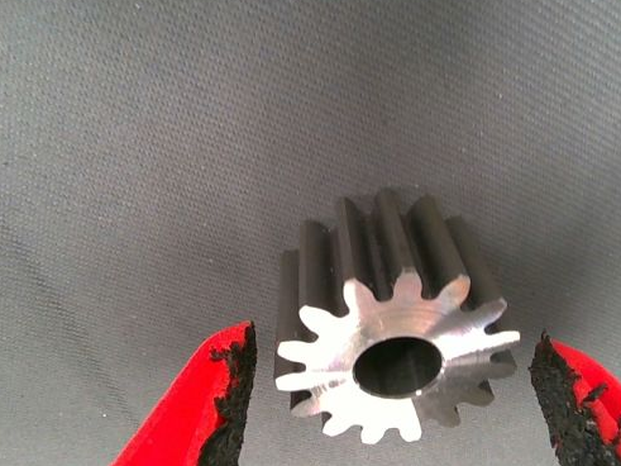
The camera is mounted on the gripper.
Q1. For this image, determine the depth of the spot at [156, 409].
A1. 0.072 m

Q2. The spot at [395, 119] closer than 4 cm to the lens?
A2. No

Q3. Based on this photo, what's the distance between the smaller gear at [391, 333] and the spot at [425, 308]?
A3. 0.007 m

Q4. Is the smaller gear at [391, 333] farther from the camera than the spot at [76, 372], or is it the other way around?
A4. The spot at [76, 372]

